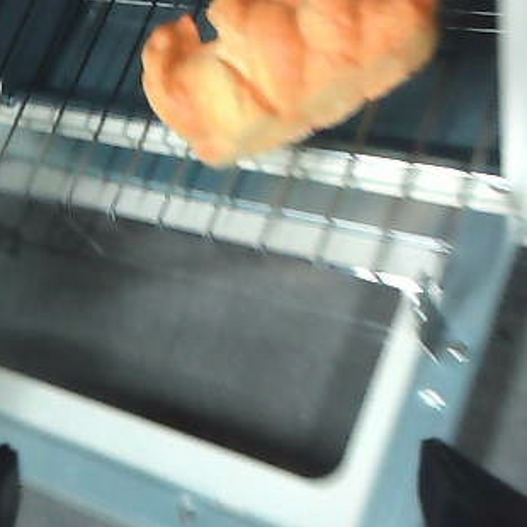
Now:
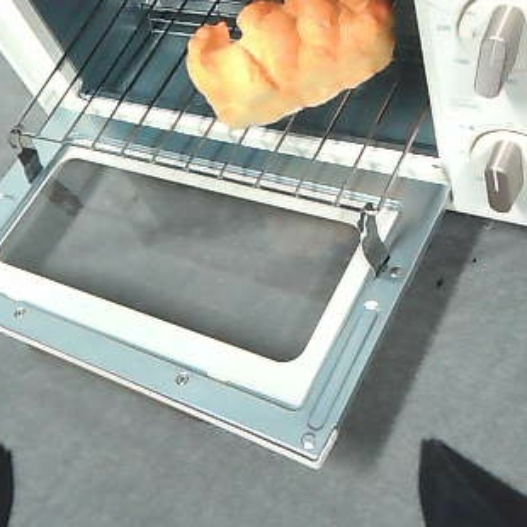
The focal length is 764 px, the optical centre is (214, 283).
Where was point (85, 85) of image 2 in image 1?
[9, 85]
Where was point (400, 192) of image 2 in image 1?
[452, 232]
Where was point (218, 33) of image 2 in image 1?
[183, 35]
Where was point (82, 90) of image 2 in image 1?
[5, 92]
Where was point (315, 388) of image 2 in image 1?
[365, 521]
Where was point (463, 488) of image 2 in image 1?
on the gripper
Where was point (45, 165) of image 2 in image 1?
out of view
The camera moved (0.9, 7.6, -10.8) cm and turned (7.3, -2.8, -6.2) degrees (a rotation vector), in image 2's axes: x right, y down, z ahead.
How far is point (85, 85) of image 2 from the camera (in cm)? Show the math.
In image 1: (9, 85)
Lens distortion: small
With the camera's turn undone = (9, 85) rotated by (-7.3, 2.8, 6.2) degrees = (70, 169)
Parallax in y = 169 - 85 = 84 px
Pixels from centre = 169 - 283 = -114 px
Depth = (focal length * move down - pixels from centre * move ahead) / parallax = (764 * 7.6 - (-114) * (-10.8)) / 84 = (5806.4 - 1231.2) / 84 = 4575.2 / 84 = 54.5 cm
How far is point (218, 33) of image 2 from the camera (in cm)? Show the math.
In image 1: (183, 35)
Lens distortion: small
With the camera's turn undone = (183, 35) rotated by (-7.3, 2.8, 6.2) degrees = (242, 139)
Parallax in y = 139 - 33 = 106 px
Pixels from centre = 139 - 283 = -144 px
Depth = (focal length * move down - pixels from centre * move ahead) / parallax = (764 * 7.6 - (-144) * (-10.8)) / 106 = (5806.4 - 1555.2) / 106 = 4251.2 / 106 = 40.1 cm
